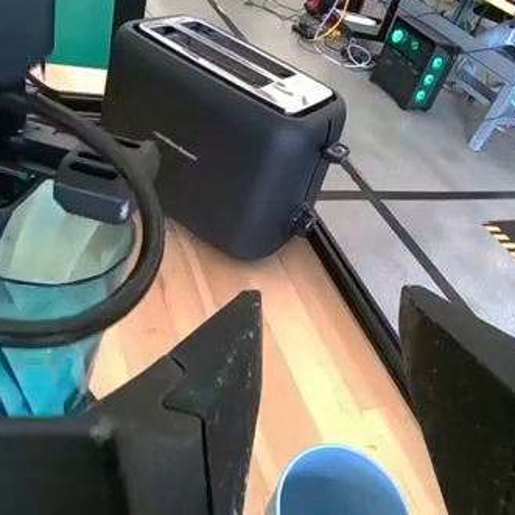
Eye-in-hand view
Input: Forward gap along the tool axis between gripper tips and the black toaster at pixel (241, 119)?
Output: For the fingertips to be even with the black toaster at pixel (241, 119), the arm must advance 36.1 cm.
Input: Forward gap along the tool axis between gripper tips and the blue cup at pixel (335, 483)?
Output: For the fingertips to be even with the blue cup at pixel (335, 483), the arm must advance 13.0 cm.
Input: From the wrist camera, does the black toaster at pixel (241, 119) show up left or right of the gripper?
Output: Aligning the TCP with the black toaster at pixel (241, 119) requires a shift to the left.
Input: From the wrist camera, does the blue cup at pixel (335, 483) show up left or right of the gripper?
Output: The blue cup at pixel (335, 483) is positioned to the gripper's right.
